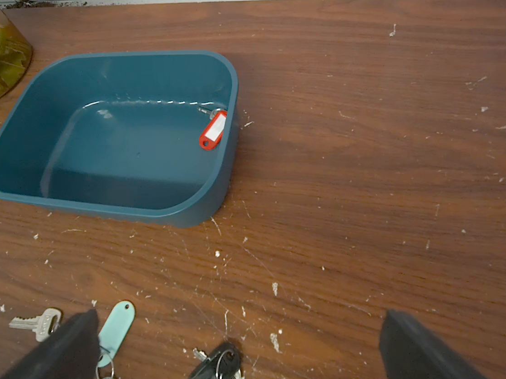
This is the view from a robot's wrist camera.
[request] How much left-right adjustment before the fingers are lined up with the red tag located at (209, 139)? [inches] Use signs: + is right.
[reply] -0.7
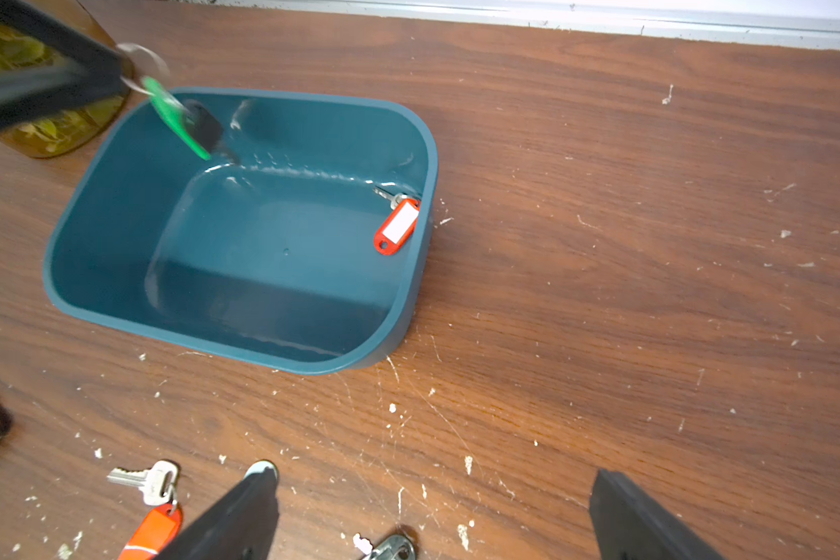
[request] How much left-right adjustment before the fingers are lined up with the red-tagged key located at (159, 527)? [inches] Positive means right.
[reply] -6.7
